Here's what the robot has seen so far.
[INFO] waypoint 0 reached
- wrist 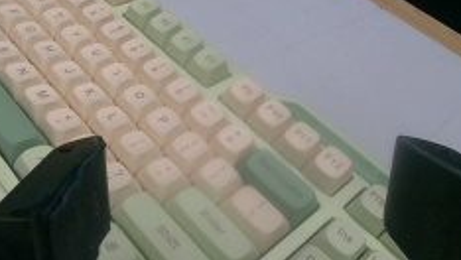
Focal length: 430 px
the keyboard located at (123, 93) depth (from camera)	21 centimeters
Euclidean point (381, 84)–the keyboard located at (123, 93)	21 centimeters
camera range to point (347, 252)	17 centimeters
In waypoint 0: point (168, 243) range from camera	16 centimeters
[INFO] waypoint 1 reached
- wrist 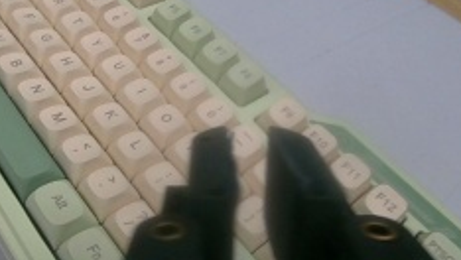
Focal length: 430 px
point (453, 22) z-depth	38 centimeters
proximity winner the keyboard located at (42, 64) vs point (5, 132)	point (5, 132)
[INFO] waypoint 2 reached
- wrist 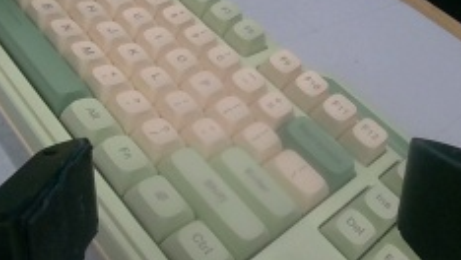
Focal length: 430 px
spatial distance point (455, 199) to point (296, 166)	10 centimeters
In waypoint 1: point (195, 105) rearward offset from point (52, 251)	5 centimeters
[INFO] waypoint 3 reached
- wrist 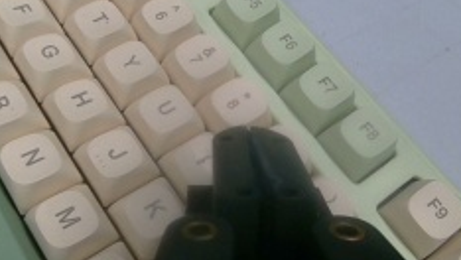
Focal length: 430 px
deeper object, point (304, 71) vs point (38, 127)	point (304, 71)
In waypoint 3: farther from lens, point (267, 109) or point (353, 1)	point (353, 1)
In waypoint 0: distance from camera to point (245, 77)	24 centimeters
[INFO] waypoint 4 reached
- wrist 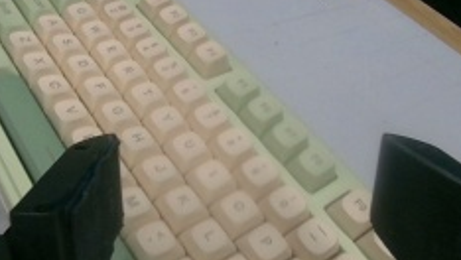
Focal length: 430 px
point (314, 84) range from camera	31 centimeters
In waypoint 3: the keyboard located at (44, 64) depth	12 centimeters
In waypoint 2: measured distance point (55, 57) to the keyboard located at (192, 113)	7 centimeters
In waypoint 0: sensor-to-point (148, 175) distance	18 centimeters
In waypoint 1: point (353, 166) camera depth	18 centimeters
